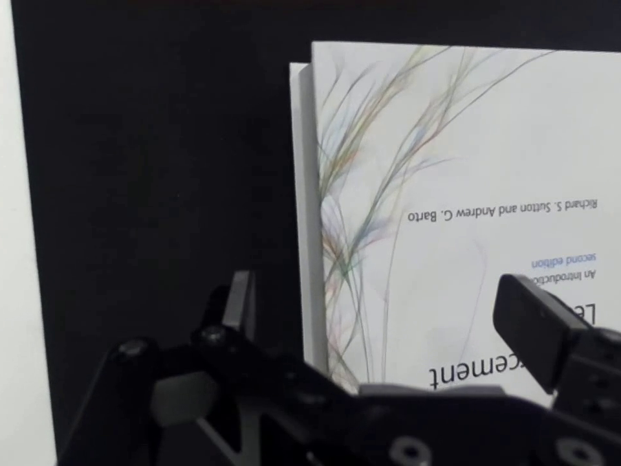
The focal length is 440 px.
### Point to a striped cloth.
no striped cloth in view

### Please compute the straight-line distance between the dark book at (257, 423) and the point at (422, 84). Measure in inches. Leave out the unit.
no dark book in this image

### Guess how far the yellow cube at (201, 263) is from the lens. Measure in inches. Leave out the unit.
can't see any yellow cube

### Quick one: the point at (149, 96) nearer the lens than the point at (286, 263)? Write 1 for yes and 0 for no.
1

